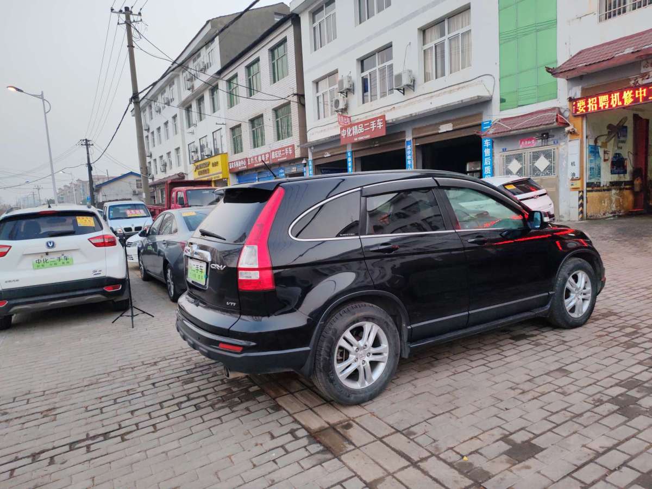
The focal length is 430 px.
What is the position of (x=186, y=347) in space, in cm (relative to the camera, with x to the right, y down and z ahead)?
(-158, 117, 489)

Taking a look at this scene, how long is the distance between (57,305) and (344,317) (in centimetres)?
465

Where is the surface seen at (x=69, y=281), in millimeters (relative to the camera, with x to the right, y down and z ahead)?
(-3507, 501, 5895)

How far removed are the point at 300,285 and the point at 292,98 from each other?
2245 cm

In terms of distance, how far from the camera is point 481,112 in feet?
47.2

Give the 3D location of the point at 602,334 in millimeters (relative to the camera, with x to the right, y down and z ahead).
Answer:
(2835, 921, 4418)

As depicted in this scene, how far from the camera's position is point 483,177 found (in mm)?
14172

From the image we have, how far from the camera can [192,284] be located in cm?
377

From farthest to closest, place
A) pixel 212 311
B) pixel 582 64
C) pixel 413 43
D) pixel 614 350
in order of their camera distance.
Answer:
1. pixel 413 43
2. pixel 582 64
3. pixel 614 350
4. pixel 212 311

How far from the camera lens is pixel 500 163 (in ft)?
46.1

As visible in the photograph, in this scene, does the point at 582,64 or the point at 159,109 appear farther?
the point at 159,109

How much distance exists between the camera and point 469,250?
148 inches

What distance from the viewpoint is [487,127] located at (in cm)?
1423

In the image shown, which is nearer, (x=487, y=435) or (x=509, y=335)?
(x=487, y=435)

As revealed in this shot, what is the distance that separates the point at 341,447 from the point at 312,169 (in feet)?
70.1

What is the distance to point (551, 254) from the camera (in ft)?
14.2

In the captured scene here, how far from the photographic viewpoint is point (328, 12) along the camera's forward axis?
2075 cm

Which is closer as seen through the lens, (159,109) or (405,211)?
(405,211)

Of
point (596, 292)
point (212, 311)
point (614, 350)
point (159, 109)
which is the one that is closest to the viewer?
point (212, 311)

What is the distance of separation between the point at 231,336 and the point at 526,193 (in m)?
9.18

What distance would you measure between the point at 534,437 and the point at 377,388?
1104mm

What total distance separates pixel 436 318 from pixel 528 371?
0.93 metres

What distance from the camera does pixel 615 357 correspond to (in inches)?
151
